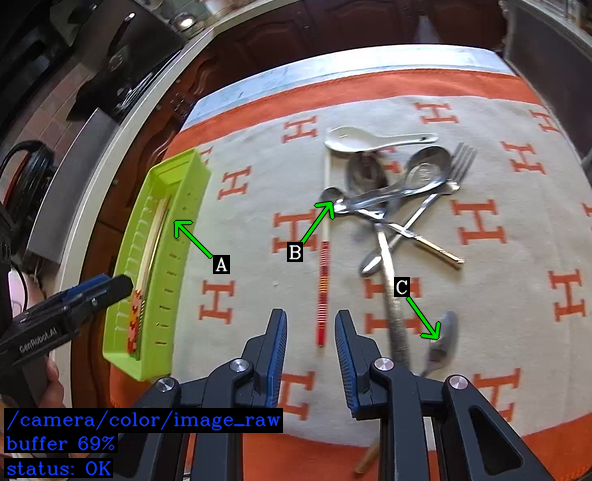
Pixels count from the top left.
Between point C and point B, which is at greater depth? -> point B
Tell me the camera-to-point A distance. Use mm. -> 273
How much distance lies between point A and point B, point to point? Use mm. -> 180
